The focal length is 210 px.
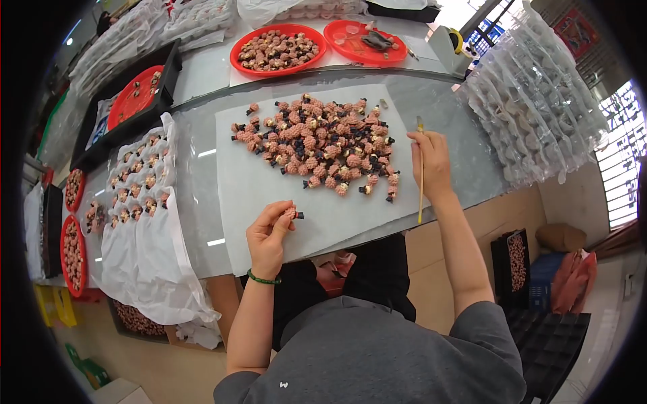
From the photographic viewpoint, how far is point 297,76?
17.12 inches

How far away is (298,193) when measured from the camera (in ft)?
1.170

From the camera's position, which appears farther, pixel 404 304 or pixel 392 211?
pixel 404 304

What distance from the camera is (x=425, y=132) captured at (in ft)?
1.015

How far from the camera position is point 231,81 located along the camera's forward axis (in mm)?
400

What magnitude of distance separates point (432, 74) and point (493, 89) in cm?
22.0

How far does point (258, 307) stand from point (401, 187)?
0.325m

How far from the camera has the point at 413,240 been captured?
3.931 ft

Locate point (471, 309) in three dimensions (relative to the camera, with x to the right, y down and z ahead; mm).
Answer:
(206, 165, 238)

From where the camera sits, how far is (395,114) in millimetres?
434

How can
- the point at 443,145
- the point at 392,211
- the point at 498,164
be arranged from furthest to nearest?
the point at 498,164 → the point at 392,211 → the point at 443,145

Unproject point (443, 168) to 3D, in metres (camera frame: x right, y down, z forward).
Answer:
(0.169, -0.053, 0.299)

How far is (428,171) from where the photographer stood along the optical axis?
1.007ft

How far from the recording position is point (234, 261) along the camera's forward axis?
0.308 meters

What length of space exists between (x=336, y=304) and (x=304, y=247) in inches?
6.60

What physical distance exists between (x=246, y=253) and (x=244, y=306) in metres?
0.089

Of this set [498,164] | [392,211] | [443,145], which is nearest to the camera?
[443,145]

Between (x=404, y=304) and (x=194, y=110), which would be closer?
(x=194, y=110)

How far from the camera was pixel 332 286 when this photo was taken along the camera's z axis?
24.11 inches

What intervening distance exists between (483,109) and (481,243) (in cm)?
128.3

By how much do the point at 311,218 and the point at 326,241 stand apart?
0.048 m

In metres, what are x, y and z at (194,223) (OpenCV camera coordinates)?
(-0.270, 0.041, 0.320)
